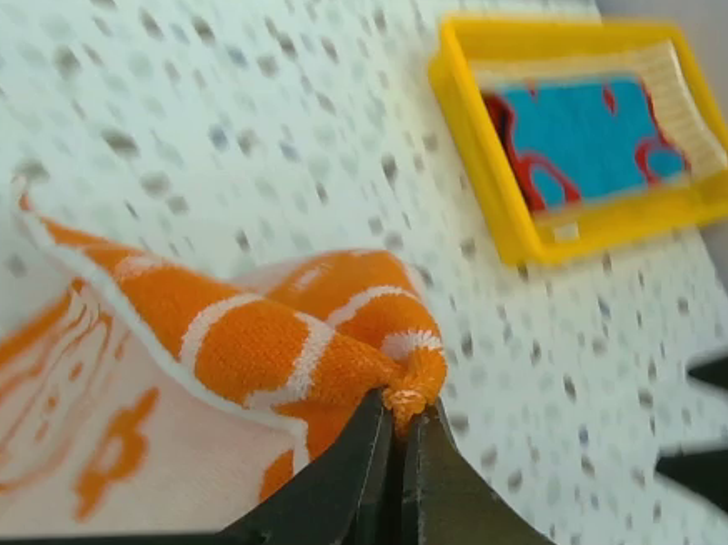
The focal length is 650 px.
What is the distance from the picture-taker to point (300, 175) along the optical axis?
54.4cm

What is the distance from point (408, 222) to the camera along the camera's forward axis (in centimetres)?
57.2

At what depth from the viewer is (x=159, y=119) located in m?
0.511

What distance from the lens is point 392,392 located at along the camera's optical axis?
13.5 centimetres

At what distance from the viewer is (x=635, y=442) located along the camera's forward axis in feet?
1.943

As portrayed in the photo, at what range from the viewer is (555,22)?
65.3cm

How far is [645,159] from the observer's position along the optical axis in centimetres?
68.0

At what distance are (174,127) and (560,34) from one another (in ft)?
1.329

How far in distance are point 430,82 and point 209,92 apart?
0.219 m

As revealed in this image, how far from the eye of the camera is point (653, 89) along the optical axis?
73.7cm

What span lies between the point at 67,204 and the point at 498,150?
0.338m

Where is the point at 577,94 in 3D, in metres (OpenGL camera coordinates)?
(0.224, 0.187, -0.666)

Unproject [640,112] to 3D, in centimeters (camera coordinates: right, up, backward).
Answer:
(31.1, 18.0, -70.5)

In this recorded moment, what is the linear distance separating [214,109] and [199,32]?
71 millimetres

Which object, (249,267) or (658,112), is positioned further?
(658,112)

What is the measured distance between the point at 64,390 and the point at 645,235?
541mm

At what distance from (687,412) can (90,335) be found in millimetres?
556

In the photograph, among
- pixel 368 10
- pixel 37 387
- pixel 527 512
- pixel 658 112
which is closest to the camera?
pixel 37 387

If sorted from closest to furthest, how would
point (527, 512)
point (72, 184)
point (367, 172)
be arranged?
point (72, 184) → point (527, 512) → point (367, 172)

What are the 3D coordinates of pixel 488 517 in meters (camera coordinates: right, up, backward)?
(0.015, -0.029, -0.076)

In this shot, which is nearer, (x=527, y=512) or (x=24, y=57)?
(x=24, y=57)

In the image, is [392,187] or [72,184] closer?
[72,184]

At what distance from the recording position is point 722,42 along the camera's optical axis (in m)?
0.729
